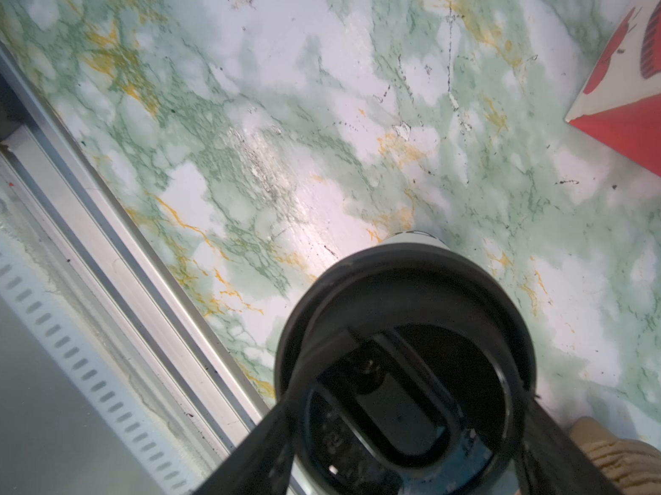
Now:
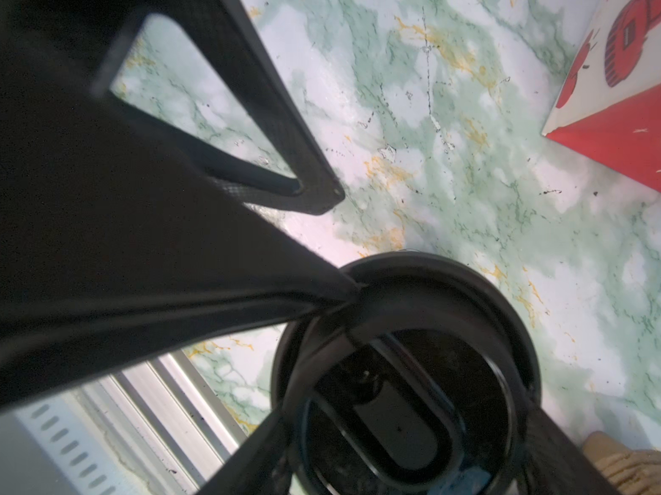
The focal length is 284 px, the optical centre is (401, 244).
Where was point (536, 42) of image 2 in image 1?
[570, 17]
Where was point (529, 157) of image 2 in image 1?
[549, 144]
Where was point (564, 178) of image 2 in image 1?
[583, 168]
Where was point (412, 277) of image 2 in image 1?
[417, 270]
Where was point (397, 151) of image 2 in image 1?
[412, 129]
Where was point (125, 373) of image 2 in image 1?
[145, 326]
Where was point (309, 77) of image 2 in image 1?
[325, 44]
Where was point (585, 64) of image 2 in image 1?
[620, 48]
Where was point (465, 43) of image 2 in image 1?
[493, 14]
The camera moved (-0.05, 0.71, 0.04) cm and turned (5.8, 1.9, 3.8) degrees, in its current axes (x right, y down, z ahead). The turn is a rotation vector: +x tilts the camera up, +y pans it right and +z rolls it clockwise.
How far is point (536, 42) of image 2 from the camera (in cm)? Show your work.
In image 1: (570, 17)
Lens distortion: small, but non-square pixels can throw off triangulation
Depth by eye ≈ 18.1 cm
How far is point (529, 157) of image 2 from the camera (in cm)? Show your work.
In image 1: (549, 144)
Lens distortion: small
Corrected for the turn = (549, 144) rotated by (-5.8, -1.9, -3.8) degrees = (527, 168)
Parallax in y = 168 − 157 = 11 px
Pixels from centre = 168 − 244 = -76 px
Depth = (focal length × move down − pixels from centre × move ahead) ÷ parallax = (284 × 0.71 − (-76) × 0.04) ÷ 11 = (201.64 − (-3.04)) ÷ 11 = 204.68 ÷ 11 = 18.6 cm
